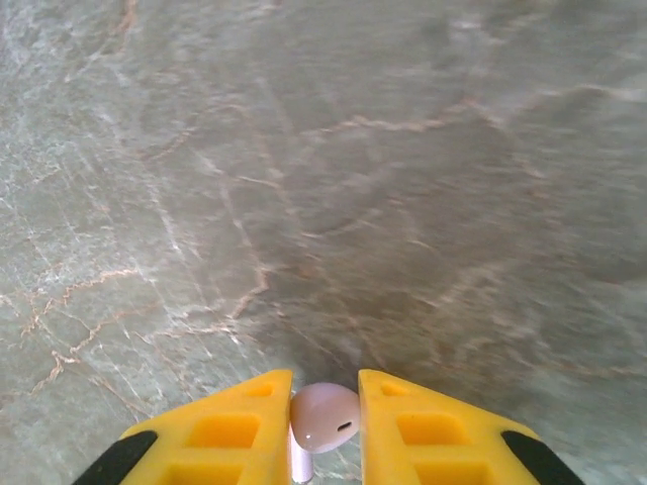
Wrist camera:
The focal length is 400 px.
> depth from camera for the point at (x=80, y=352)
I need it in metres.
The depth is 0.139 m.
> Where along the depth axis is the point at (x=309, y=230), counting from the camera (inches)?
Maybe 3.3 in.
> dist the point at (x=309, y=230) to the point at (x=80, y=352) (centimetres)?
Roughly 10.8 cm.
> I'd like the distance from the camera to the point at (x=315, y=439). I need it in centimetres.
Somewhere near 8.8 cm.
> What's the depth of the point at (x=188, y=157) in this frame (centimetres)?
Depth: 9.0 cm.
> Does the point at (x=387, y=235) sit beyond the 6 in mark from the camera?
Nope
